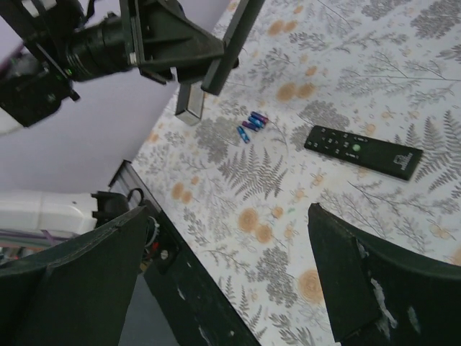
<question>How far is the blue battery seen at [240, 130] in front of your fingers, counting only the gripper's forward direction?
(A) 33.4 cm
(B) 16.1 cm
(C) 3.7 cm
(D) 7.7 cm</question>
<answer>A</answer>
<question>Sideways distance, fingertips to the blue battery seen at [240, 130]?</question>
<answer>Right: 1.9 cm</answer>
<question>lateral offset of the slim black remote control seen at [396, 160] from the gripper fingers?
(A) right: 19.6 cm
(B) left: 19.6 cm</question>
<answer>A</answer>
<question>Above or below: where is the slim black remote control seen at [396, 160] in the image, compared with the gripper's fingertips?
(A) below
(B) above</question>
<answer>B</answer>
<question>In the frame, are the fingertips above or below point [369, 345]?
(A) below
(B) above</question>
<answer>B</answer>
